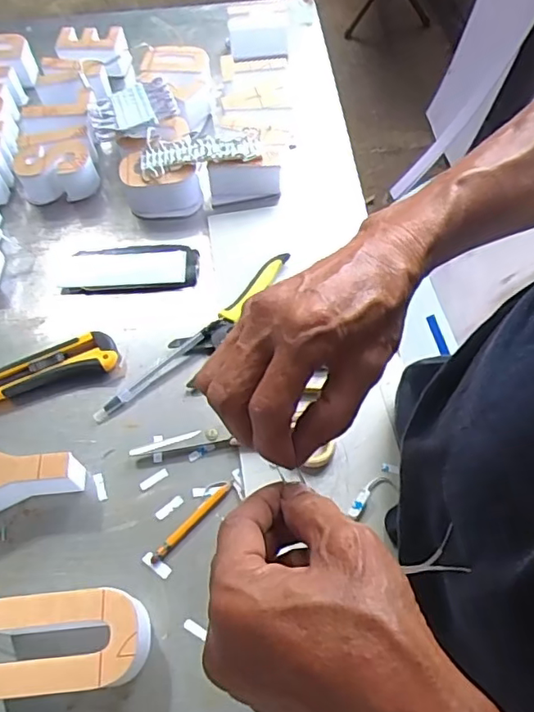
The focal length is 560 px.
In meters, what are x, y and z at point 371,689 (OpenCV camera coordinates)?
(0.036, 0.115, 0.193)

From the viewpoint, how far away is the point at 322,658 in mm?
201

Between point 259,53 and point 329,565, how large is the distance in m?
0.739

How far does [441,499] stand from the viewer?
0.313 meters

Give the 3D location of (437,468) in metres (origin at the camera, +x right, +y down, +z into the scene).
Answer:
(0.097, 0.064, 0.317)

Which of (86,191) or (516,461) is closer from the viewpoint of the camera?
(516,461)

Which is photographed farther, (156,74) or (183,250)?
(156,74)

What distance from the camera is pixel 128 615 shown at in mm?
404

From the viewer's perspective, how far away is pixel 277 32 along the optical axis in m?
0.771

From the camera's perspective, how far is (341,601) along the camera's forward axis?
209mm

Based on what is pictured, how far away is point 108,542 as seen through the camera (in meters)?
0.468

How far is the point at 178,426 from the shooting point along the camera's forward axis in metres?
0.514

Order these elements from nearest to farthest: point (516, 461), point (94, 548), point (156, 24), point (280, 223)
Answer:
point (516, 461)
point (94, 548)
point (280, 223)
point (156, 24)

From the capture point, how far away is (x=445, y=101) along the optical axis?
172.1 cm

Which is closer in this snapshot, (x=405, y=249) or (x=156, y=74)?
(x=405, y=249)

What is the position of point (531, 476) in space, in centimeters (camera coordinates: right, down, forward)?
(12.0, 5.5, 25.3)

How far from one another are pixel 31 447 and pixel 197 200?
1.077ft

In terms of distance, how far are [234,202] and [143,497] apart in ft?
1.162

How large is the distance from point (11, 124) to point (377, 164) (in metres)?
1.292

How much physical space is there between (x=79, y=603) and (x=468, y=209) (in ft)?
1.225

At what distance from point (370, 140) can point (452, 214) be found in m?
1.625

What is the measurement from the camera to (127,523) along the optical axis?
47.3 cm

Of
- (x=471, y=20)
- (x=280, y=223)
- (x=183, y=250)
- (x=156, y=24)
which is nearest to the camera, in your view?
(x=183, y=250)
